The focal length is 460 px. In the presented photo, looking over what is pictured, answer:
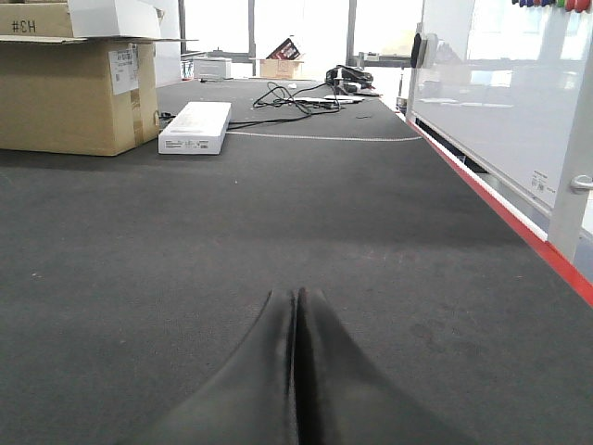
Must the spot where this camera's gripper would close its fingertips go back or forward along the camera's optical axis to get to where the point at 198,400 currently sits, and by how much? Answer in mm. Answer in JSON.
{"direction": "back", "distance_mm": 49}

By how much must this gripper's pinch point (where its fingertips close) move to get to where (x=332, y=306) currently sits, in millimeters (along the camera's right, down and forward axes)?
(37, 71, 350)

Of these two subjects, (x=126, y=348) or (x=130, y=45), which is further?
(x=130, y=45)

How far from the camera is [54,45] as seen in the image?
3.052ft

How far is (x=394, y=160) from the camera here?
1.064 m

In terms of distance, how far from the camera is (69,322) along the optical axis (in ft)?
1.421

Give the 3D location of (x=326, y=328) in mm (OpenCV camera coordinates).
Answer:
(6, 25, 95)

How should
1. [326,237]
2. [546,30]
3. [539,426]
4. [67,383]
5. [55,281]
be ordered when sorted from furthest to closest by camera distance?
[546,30] > [326,237] > [55,281] > [67,383] > [539,426]

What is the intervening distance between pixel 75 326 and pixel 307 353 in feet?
1.318

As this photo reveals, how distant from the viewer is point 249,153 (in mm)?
1093

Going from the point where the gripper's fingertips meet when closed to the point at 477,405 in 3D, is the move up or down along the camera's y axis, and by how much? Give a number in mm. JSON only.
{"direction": "down", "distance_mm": 119}

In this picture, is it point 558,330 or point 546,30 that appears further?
point 546,30

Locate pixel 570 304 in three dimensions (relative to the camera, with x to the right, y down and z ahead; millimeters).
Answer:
(288, 102, 487)

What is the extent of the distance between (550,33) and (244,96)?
167.0 centimetres

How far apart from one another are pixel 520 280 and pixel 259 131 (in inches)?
37.54

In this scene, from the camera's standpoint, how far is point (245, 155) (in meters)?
1.073

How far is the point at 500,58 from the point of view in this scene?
2.941ft

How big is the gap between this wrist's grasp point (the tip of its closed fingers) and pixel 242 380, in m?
0.046

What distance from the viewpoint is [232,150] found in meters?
1.119

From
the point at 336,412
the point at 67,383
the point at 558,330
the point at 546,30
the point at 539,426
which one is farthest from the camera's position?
the point at 546,30

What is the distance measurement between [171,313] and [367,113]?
1.451 meters

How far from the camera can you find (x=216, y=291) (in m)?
0.492

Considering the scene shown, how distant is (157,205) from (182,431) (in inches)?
28.06

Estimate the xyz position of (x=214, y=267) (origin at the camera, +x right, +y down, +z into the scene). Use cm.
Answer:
(-9.6, 7.1, 54.4)

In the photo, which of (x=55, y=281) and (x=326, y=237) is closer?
(x=55, y=281)

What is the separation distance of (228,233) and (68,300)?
0.747 feet

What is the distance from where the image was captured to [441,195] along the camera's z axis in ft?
2.710
